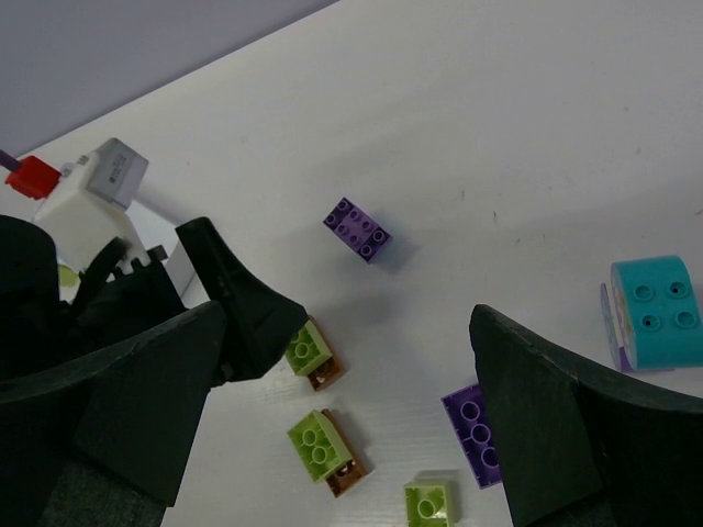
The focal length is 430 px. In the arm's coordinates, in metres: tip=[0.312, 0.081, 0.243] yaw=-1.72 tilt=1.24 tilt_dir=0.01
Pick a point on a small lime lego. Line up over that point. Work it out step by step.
Small lime lego: pixel (431, 503)
Going straight down, the gripper lands at: (473, 368)
Error right in the picture ≈ -0.035 m
Error up in the picture ≈ -0.098 m
Picture right, in the arm's axes = (cos(yaw), sin(yaw)) = (cos(-1.72), sin(-1.72)) = (-0.149, -0.989)
Picture up, in the arm's axes = (-sin(yaw), cos(yaw)) = (0.989, -0.149)
Move = error right * picture right + error up * picture up = -0.035 * (-0.149, -0.989) + (-0.098) * (0.989, -0.149) = (-0.092, 0.049) m
Goal = tip + move = (0.312, 0.081) + (-0.092, 0.049) = (0.220, 0.130) m
Length of the move = sqrt((-0.092)^2 + 0.049^2) = 0.104 m
Lined up before moving (within 0.02 m)? 0.104 >= 0.02, so no
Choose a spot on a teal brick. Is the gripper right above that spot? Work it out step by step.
Teal brick: pixel (657, 311)
Going straight down, the gripper lands at: (473, 368)
Error right in the picture ≈ 0.117 m
Error up in the picture ≈ 0.018 m
Picture right, in the arm's axes = (cos(yaw), sin(yaw)) = (cos(-1.72), sin(-1.72)) = (-0.149, -0.989)
Picture up, in the arm's axes = (-sin(yaw), cos(yaw)) = (0.989, -0.149)
Move = error right * picture right + error up * picture up = 0.117 * (-0.149, -0.989) + 0.018 * (0.989, -0.149) = (0.000, -0.118) m
Goal = tip + move = (0.312, 0.081) + (0.000, -0.118) = (0.312, -0.037) m
Length of the move = sqrt(0.000^2 + (-0.118)^2) = 0.118 m
Lined up (within 0.02 m)? 0.118 >= 0.02, so no
